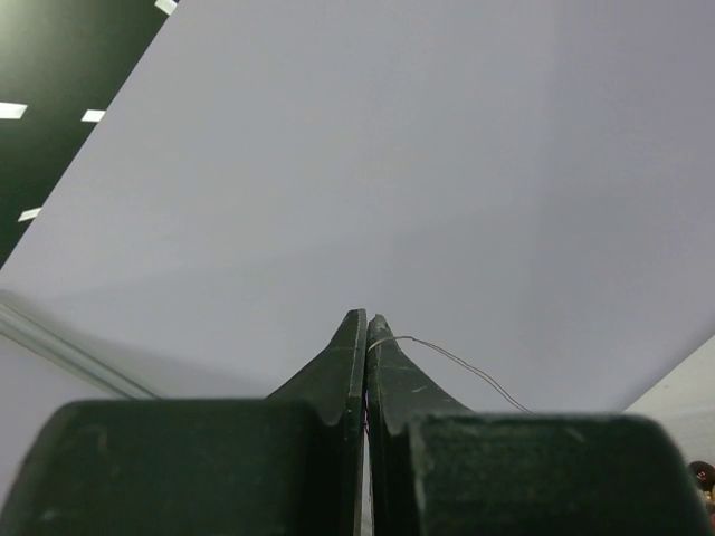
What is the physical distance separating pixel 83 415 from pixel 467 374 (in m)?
0.742

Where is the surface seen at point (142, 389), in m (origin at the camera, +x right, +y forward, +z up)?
(-0.350, 0.687, -0.191)

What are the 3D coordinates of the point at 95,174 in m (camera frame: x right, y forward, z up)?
(-0.364, 0.587, 0.128)

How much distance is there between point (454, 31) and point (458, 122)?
4.49 inches

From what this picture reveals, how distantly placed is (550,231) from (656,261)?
189 mm

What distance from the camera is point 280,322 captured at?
26.62 inches

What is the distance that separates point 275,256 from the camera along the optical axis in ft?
2.110

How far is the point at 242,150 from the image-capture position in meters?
0.594

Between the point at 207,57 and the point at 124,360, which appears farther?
the point at 124,360

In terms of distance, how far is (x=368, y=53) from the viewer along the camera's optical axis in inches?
22.38

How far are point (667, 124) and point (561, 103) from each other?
0.162m

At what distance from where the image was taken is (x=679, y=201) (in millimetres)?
657

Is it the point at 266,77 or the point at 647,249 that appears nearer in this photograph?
the point at 266,77

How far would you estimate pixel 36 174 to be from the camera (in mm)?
2452

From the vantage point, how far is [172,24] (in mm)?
542

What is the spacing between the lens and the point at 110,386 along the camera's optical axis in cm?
66.8

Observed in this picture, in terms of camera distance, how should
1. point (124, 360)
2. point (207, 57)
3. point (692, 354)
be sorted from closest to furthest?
1. point (207, 57)
2. point (124, 360)
3. point (692, 354)
